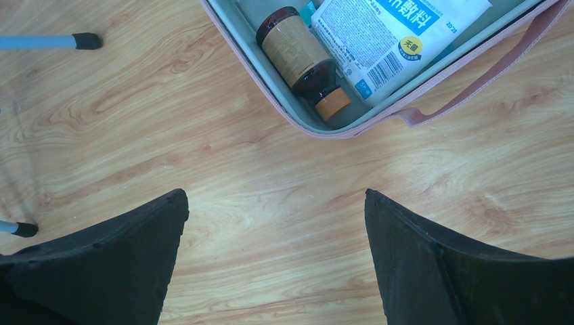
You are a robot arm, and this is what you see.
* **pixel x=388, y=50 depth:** 22 cm
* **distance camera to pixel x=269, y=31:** 25 cm
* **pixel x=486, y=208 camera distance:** 26 cm
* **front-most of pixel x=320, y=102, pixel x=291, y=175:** pixel x=320, y=102
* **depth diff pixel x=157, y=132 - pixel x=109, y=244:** 26 cm
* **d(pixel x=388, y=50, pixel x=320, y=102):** 7 cm
